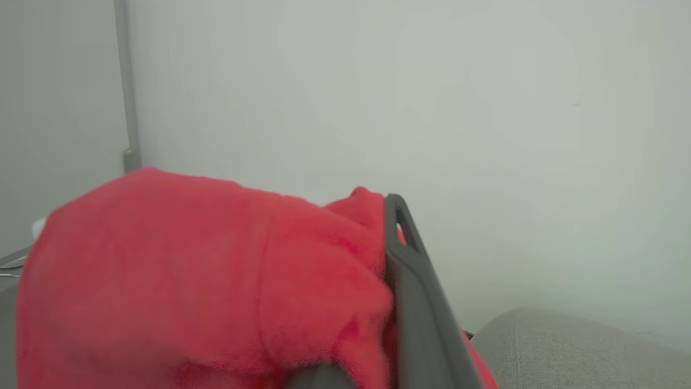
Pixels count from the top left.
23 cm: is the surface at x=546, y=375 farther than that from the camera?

yep

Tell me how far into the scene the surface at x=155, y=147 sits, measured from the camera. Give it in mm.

898 mm

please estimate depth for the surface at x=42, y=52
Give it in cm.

64.5 cm

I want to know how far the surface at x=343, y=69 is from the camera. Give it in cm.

62.9 cm

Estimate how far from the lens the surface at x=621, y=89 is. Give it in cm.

46.2 cm

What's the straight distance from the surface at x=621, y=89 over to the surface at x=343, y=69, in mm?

471 mm

